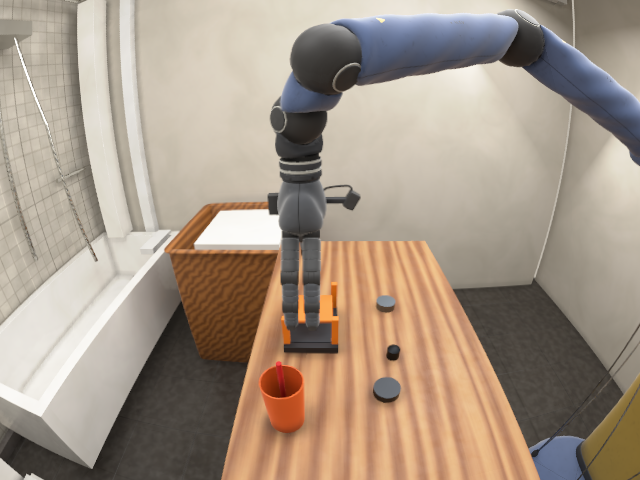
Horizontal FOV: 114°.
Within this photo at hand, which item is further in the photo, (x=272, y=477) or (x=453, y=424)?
(x=453, y=424)

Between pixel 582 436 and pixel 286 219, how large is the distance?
71.47 inches

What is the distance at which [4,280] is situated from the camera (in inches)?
43.96

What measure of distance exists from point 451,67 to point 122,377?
1.706 meters

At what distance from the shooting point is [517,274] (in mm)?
2230

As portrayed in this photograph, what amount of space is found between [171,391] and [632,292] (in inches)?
105.35

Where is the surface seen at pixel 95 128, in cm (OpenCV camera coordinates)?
(-145.3, -72.1, 164.2)

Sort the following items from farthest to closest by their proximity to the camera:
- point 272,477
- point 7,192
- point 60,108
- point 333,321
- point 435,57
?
point 60,108
point 7,192
point 333,321
point 272,477
point 435,57

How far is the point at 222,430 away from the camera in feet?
4.211

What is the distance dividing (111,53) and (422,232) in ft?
7.992

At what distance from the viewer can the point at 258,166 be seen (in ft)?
6.289

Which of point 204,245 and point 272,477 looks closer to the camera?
point 272,477

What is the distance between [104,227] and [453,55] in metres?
2.530

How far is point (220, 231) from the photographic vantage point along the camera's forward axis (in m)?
1.586

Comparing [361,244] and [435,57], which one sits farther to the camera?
[361,244]

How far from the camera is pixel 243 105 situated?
1750mm

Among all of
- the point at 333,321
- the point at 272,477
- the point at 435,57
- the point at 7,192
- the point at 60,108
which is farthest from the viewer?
the point at 60,108

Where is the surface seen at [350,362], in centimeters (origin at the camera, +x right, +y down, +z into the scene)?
(7.3, 29.2, 72.8)

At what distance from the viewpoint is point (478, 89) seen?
65.12 inches

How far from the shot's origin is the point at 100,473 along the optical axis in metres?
0.950

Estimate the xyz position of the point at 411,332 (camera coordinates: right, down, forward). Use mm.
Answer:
(245, 247, 813)

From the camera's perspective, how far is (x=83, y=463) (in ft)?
2.805

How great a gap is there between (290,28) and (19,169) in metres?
1.748
